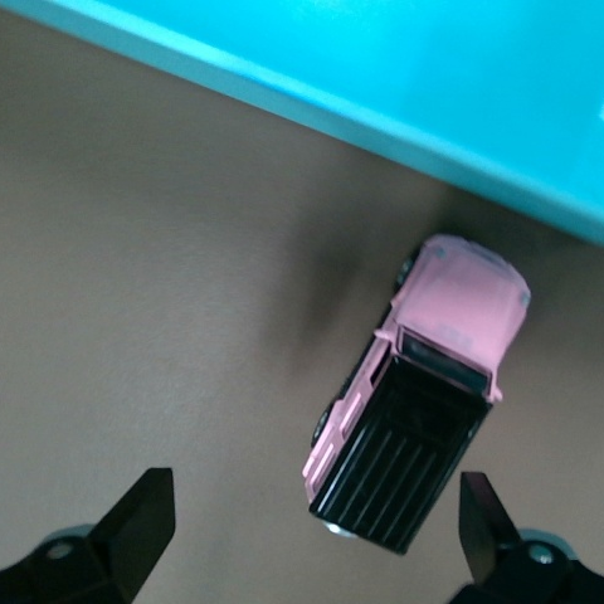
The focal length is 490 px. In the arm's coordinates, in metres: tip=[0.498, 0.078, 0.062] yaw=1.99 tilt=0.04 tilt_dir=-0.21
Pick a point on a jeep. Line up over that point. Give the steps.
Jeep: at (415, 398)
Where the gripper would land: (327, 434)
Error right in the image ≈ 0.035 m
Error up in the image ≈ 0.022 m
Image right, in the arm's axes = (cos(yaw), sin(yaw)) = (cos(1.99), sin(1.99)) = (-0.407, 0.913)
Image up, in the arm's axes = (-sin(yaw), cos(yaw)) = (-0.913, -0.407)
Move = error right * image right + error up * image up = 0.035 * (-0.407, 0.913) + 0.022 * (-0.913, -0.407) = (-0.034, 0.023) m
Target = tip + move = (0.498, 0.078) + (-0.034, 0.023) = (0.464, 0.101) m
Distance to move = sqrt((-0.034)^2 + 0.023^2) = 0.041 m
Lined up to begin with (within 0.02 m)? 0.041 >= 0.02, so no
